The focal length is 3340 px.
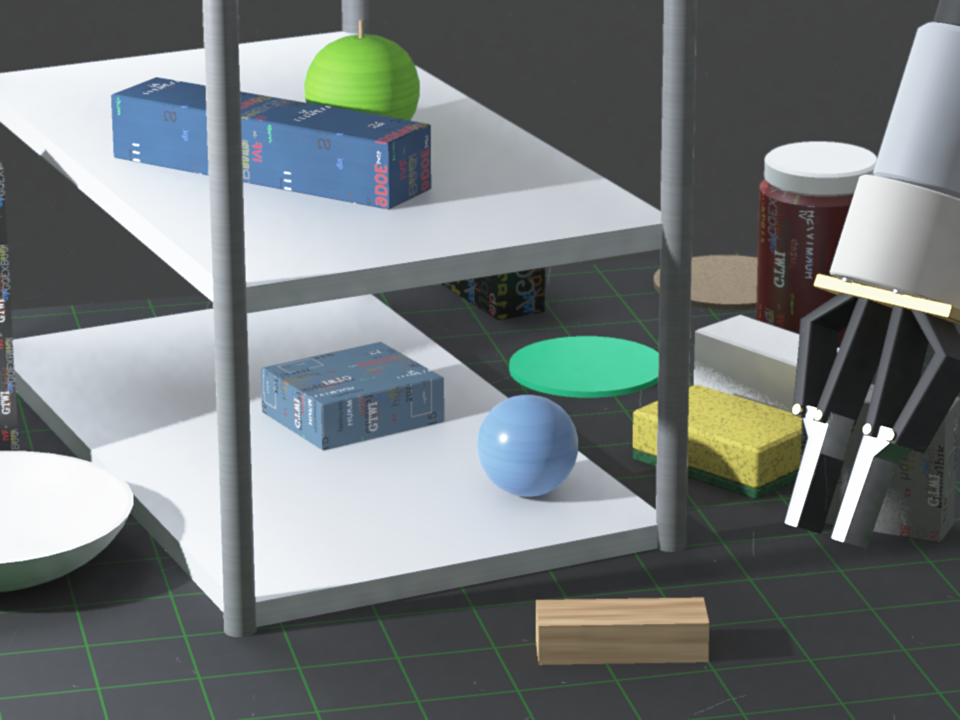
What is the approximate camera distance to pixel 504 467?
1842 mm

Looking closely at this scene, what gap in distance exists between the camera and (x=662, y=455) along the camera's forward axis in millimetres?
1815

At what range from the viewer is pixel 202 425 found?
1972 mm

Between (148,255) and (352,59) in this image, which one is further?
(148,255)

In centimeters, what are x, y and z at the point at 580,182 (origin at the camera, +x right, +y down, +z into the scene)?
(5.5, -9.8, 183.8)

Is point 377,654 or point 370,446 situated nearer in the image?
point 377,654

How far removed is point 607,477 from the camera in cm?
189.5

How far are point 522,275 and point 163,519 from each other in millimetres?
419

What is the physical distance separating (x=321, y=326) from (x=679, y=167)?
0.44 metres

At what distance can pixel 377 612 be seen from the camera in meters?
1.76

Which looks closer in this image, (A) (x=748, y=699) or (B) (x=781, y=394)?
(A) (x=748, y=699)

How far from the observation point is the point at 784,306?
82.85 inches

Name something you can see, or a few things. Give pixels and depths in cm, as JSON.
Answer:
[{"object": "box", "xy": [278, 143], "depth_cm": 181.9}, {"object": "sponge", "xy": [730, 442], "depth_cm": 190.2}]

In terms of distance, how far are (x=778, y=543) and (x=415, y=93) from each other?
0.33 meters

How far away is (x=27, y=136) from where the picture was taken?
77.07 inches

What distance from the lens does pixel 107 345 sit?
82.68 inches

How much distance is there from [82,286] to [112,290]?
41 mm

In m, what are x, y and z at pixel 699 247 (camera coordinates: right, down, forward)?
(0.277, -0.142, 4.217)
